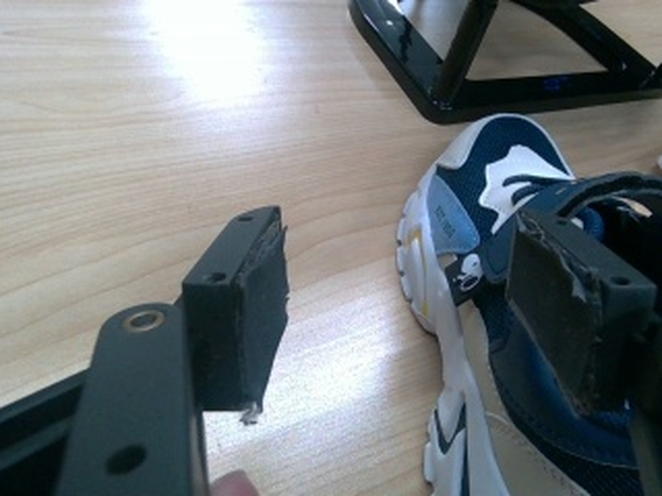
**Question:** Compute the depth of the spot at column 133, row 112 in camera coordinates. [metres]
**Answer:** 0.246 metres

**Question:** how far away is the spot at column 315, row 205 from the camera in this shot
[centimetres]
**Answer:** 23.0 centimetres

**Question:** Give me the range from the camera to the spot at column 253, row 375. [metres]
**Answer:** 0.081 metres

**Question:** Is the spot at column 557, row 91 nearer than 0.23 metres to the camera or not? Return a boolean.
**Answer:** false

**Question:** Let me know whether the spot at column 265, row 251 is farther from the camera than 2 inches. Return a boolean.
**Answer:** true

